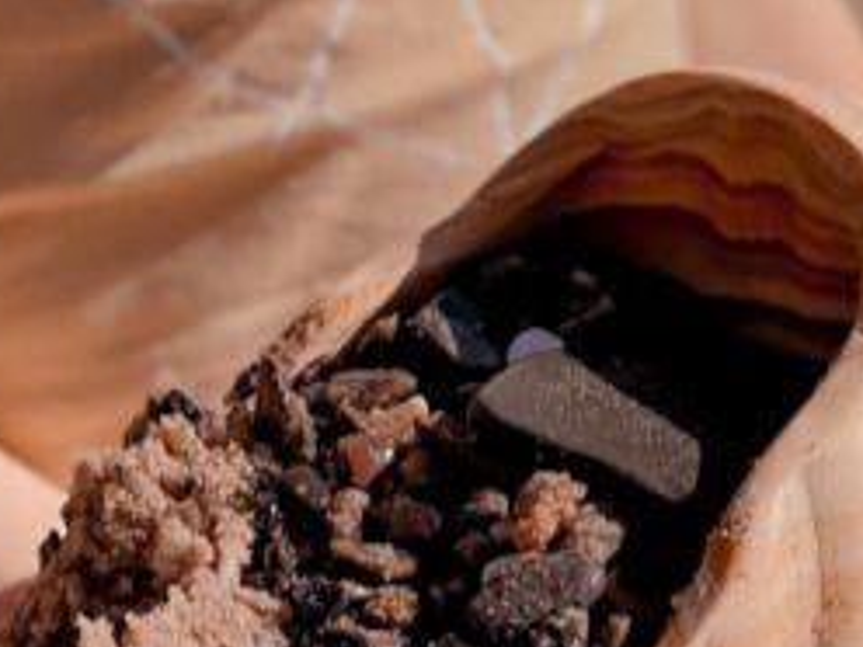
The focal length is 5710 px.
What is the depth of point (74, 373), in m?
0.99
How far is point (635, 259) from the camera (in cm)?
91.0
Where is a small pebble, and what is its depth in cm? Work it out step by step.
Pixel: (534, 589)
Endpoints: (471, 606), (603, 572)
Size in pixels = √((603 − 471)² + (606 − 572)²) = 136 px
True size ≈ 2.0 cm
Distance = focal length × true size / size in pixels = 5710 × 2.0 / 136 = 84.0 cm
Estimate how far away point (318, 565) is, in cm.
84.6
